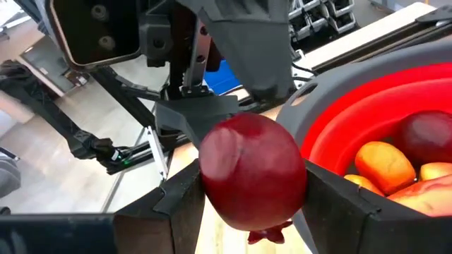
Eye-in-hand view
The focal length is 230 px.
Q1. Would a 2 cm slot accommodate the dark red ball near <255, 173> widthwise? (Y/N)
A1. N.

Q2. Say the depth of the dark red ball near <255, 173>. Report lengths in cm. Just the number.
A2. 7.9

